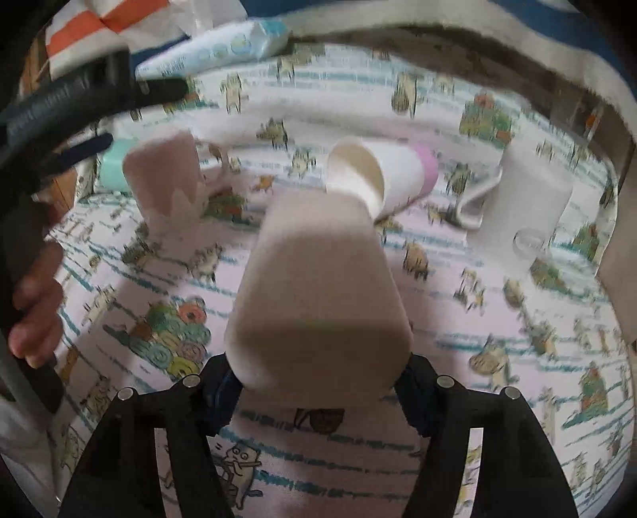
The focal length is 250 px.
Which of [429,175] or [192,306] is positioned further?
[429,175]

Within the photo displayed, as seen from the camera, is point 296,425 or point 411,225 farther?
point 411,225

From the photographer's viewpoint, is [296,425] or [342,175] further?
[342,175]

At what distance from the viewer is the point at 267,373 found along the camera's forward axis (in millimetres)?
80

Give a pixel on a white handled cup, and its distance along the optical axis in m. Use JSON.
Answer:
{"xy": [522, 199], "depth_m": 0.140}

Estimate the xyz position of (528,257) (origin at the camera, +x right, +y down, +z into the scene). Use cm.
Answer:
(19.2, -1.1, 16.3)

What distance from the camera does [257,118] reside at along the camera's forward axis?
0.247 m

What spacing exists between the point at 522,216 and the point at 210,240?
0.919ft

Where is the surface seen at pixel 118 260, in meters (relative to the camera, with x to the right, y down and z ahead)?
(-0.213, -0.008, 0.197)

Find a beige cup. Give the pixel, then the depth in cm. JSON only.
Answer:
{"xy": [315, 295], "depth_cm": 8.6}

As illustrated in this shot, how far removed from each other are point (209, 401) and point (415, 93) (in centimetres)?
29.5

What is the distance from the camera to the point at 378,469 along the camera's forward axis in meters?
0.097

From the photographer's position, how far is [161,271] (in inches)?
7.43

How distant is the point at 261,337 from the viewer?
0.241ft

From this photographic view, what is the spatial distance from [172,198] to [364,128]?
21.6cm

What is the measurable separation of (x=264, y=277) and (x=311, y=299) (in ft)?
0.071

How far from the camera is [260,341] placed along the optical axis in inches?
2.90

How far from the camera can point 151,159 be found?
16.8cm

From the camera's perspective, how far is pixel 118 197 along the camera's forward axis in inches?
11.49
